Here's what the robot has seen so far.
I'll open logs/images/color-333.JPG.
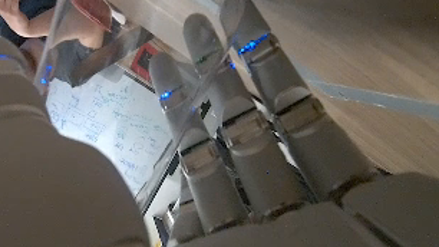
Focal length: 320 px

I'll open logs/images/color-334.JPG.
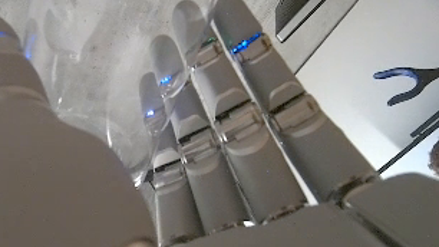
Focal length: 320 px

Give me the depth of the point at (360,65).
215.9 cm
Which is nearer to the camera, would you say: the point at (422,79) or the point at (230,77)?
The point at (230,77)
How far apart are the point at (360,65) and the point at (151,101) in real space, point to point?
222.8 cm
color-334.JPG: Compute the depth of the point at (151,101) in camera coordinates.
11.1 cm
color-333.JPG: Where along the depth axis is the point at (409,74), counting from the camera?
14.5 cm
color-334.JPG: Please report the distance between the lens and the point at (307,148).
10.3 cm
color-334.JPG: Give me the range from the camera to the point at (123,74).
10.4 cm
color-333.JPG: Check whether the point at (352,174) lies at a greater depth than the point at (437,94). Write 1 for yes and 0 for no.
0
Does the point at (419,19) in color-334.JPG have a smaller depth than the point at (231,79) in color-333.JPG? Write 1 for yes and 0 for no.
0
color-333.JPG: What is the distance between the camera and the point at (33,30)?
88.9 cm
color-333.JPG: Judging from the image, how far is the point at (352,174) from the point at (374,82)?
9.4 cm
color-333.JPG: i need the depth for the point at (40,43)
116.5 cm
